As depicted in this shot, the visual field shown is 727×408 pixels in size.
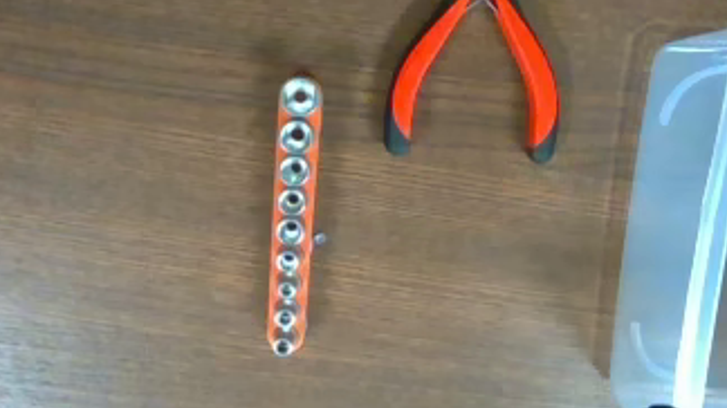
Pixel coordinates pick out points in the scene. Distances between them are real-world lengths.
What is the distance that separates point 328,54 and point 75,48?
0.11 metres

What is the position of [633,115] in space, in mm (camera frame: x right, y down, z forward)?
(118, -39, 318)

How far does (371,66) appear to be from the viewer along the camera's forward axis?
0.31 m

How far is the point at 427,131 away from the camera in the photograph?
318 mm

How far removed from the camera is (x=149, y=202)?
12.70 inches

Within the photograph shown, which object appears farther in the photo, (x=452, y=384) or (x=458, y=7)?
(x=452, y=384)

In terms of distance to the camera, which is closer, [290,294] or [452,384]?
[290,294]

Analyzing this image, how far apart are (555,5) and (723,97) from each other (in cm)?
10.0

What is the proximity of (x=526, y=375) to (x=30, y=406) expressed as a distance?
0.23 metres

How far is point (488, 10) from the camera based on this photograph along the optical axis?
31.0 cm

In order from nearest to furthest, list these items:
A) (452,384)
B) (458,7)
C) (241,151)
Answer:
(458,7), (241,151), (452,384)

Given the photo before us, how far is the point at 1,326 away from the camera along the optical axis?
0.33 meters

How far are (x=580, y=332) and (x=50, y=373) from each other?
0.24m

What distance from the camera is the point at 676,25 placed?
0.31m

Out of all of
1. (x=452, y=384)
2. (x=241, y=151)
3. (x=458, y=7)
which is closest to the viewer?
(x=458, y=7)

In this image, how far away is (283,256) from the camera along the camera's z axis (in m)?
0.31

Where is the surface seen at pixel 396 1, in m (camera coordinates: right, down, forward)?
(0.014, -0.086, 0.308)

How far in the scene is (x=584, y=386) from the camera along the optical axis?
341 mm

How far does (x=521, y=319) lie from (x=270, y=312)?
0.374ft

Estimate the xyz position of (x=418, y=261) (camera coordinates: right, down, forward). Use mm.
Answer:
(25, 26, 329)

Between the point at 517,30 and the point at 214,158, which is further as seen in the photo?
the point at 214,158

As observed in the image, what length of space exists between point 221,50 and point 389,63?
0.237 ft

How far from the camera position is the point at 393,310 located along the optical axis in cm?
33.3
